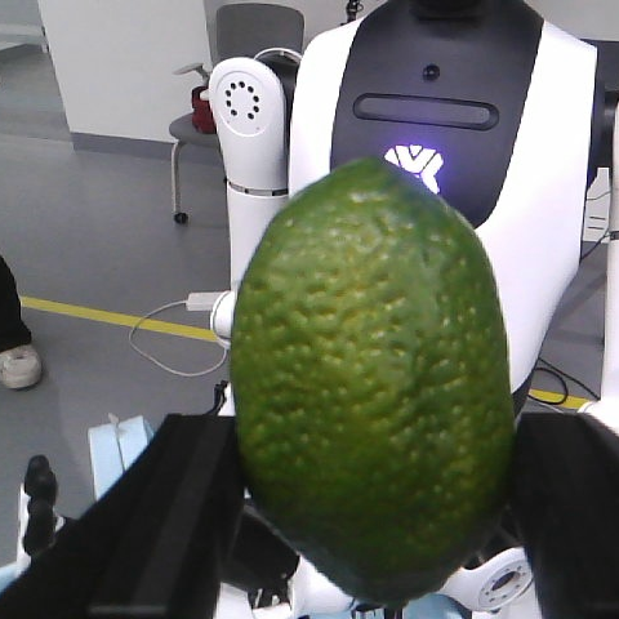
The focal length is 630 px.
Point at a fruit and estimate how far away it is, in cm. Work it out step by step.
Pixel: (370, 383)
Edge pixels: (236, 400), (506, 367)
Size in pixels = sqrt((506 - 236)**2 + (400 - 367)**2) = 272 px
True size ~ 4.8 cm
Distance from the camera = focal length * true size / size in pixels = 630 * 4.8 / 272 = 11.1 cm
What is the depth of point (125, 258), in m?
2.82
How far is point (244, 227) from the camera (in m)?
0.79
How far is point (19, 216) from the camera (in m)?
3.23
